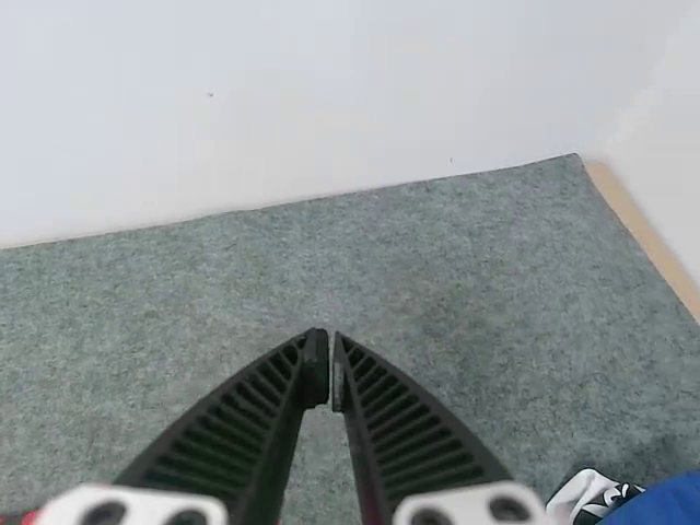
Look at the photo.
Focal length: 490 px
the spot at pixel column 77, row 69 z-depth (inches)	13.1
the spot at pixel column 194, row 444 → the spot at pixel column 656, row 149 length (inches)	21.4
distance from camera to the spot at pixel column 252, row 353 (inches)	15.5
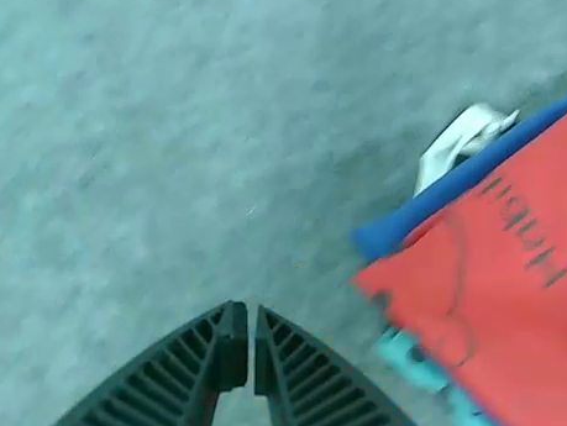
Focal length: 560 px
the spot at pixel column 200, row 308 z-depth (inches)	12.4
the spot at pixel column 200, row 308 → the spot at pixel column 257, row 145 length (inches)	4.1
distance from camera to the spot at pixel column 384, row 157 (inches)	13.6
